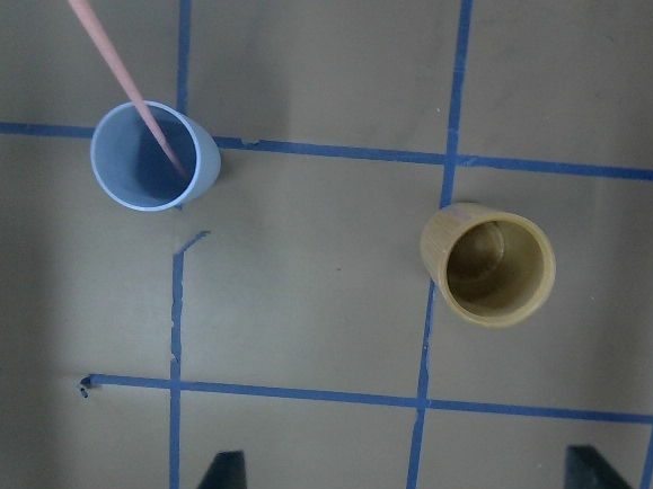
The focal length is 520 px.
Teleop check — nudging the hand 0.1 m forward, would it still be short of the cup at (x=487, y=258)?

yes

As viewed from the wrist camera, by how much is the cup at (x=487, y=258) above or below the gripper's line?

up 0.033 m

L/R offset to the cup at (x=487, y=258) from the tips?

right 0.101 m

